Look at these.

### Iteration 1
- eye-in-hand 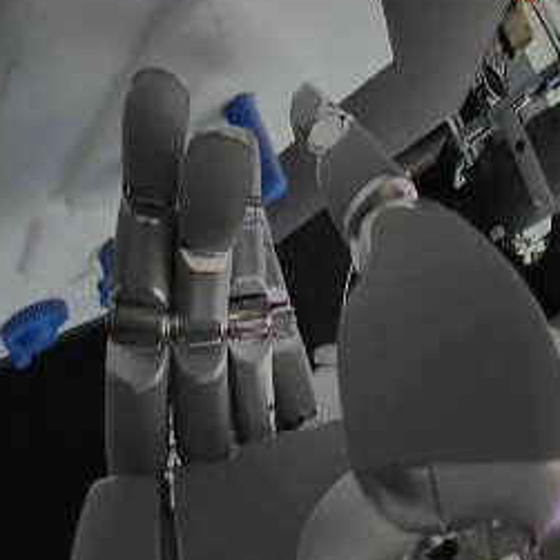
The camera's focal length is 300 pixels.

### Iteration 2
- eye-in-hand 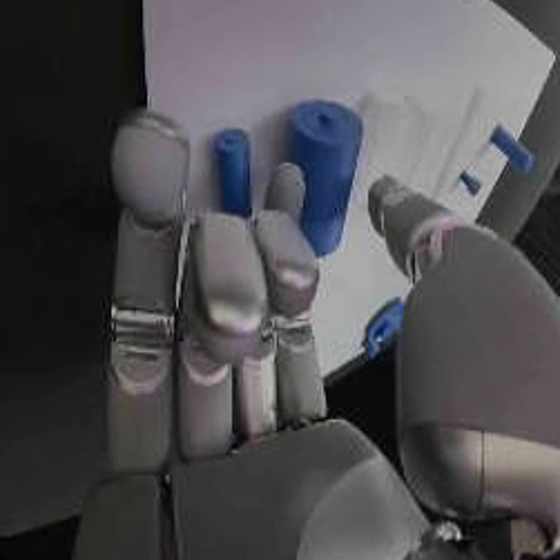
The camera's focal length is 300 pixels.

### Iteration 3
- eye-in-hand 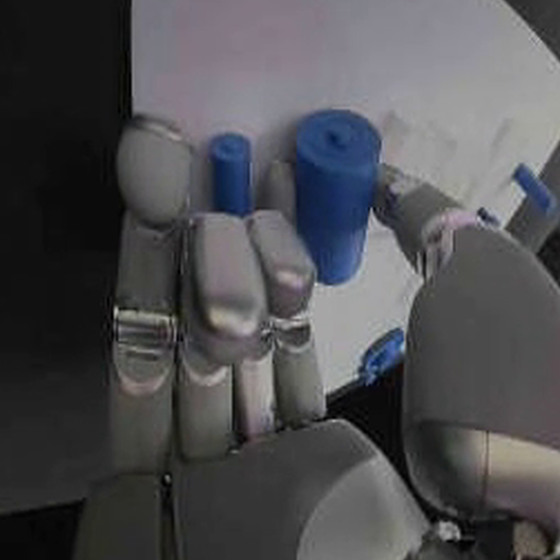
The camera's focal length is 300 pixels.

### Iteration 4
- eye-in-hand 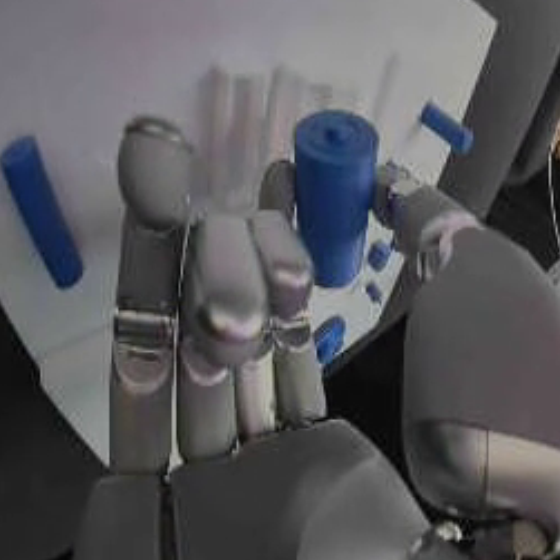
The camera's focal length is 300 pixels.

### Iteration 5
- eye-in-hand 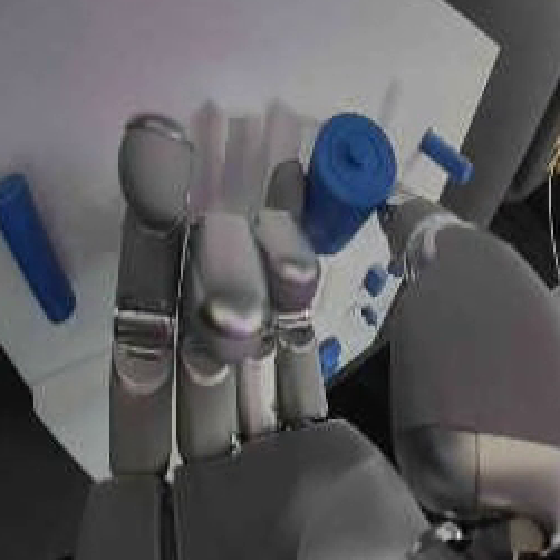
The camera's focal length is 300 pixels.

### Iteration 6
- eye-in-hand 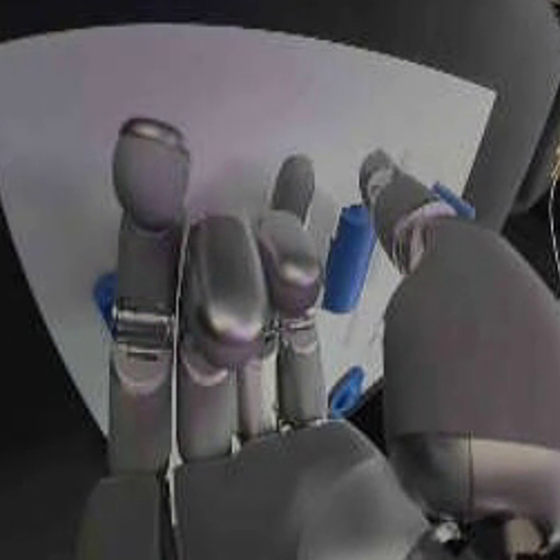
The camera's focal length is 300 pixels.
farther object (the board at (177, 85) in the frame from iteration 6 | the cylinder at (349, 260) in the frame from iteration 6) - The cylinder
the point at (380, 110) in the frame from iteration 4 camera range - 176 millimetres
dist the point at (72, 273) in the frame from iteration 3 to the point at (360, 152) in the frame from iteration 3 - 127 millimetres
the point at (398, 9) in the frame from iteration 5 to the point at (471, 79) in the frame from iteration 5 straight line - 130 millimetres
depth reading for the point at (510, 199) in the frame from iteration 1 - 896 millimetres
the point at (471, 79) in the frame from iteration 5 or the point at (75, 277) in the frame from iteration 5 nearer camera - The point at (75, 277) in the frame from iteration 5
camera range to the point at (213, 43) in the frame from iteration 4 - 103 millimetres
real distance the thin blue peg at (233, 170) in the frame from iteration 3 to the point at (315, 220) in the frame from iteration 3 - 36 millimetres
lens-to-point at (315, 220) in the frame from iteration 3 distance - 114 millimetres
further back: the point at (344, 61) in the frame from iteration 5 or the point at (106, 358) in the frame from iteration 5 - The point at (106, 358) in the frame from iteration 5
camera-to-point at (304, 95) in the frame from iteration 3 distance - 103 millimetres
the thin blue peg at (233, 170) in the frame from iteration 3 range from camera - 96 millimetres
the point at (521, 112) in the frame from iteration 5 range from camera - 334 millimetres
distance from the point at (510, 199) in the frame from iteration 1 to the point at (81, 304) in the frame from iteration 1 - 1256 millimetres
